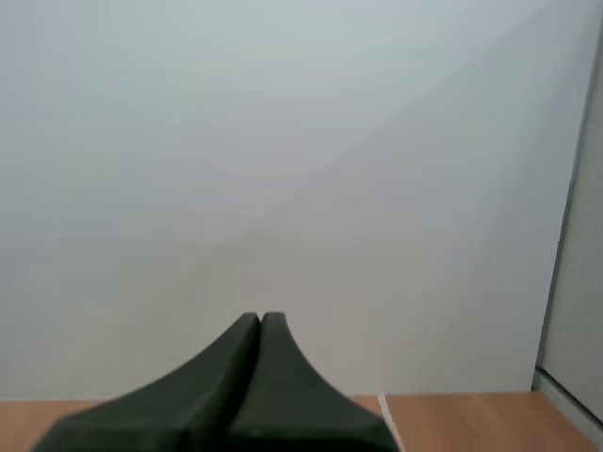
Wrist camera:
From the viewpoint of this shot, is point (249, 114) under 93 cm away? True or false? true
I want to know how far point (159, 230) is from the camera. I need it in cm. approximately 51.6 cm
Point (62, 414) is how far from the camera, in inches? approximately 20.9 in
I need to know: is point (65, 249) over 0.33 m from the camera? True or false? true
